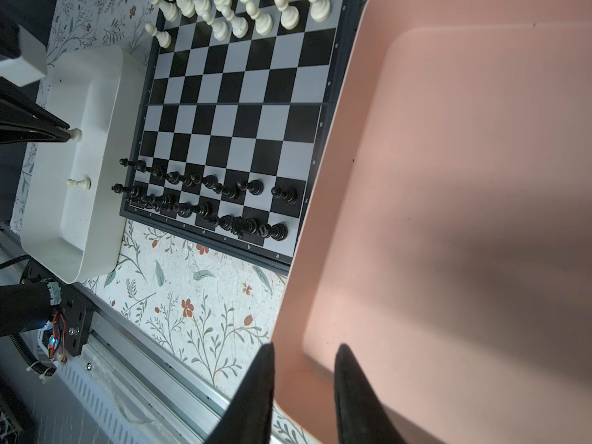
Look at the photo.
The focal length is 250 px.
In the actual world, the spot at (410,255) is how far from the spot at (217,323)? 7.4 inches.
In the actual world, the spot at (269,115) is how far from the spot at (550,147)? 7.3 inches.
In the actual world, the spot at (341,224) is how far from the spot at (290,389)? 4.5 inches.
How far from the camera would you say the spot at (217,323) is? 9.7 inches.
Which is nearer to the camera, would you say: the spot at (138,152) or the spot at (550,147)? The spot at (550,147).
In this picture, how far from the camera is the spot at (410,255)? 6.6 inches.
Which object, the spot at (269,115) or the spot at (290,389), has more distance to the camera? The spot at (269,115).
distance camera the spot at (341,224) 7.5 inches.
